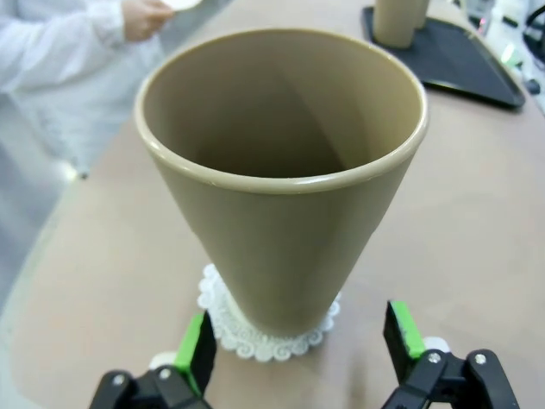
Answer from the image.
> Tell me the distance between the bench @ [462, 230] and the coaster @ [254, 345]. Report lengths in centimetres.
Roughly 19.3 cm in a straight line.
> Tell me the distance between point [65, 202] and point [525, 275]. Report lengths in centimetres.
Roughly 177.5 cm in a straight line.
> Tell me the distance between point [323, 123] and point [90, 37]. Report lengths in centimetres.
Roughly 46.8 cm in a straight line.
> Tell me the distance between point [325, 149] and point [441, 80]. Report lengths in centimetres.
Roughly 35.7 cm in a straight line.
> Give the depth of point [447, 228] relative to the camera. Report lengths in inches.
9.4 in from the camera.
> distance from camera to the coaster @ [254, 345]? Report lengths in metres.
About 0.187 m.
